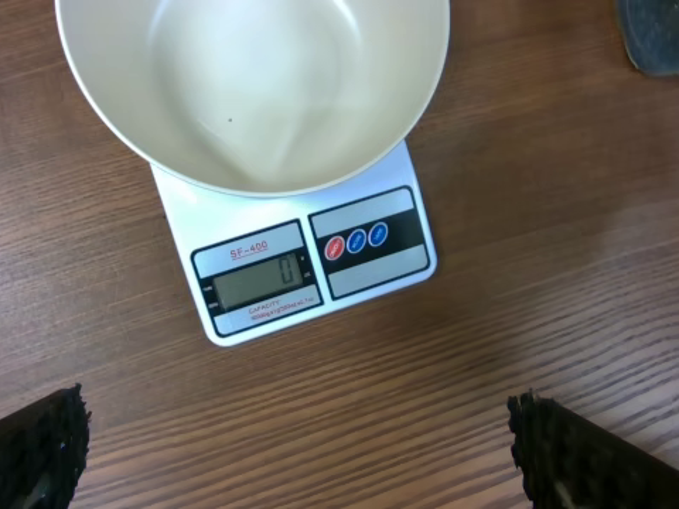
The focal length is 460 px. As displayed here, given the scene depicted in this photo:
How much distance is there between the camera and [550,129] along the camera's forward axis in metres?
0.334

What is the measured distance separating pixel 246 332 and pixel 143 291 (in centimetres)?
7.0

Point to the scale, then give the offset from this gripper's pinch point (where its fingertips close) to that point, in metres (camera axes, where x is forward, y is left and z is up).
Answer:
(310, 269), offset (0.185, 0.011, 0.025)

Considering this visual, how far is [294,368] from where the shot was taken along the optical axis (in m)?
0.296

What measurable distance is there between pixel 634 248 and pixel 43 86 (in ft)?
1.361

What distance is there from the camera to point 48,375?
26.6 cm

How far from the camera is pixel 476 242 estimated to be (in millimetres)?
322

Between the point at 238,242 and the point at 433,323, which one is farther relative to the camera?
the point at 433,323

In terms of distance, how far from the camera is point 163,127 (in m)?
0.233

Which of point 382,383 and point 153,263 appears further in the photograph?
point 382,383

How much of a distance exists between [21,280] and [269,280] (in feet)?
0.491

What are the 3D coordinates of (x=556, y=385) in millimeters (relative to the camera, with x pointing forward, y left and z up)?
(333, -153, -93)

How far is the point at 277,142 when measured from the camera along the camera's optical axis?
0.256 metres

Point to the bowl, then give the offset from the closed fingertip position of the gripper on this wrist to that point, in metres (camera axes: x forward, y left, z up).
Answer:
(253, 85), offset (0.159, 0.041, 0.128)

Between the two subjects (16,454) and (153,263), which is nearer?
(16,454)

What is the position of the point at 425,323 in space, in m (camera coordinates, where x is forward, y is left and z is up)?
(0.314, -0.057, -0.046)

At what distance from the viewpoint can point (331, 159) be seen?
0.803 feet

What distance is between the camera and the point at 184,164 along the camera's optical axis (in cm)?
20.7

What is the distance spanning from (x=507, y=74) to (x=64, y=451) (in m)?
0.339
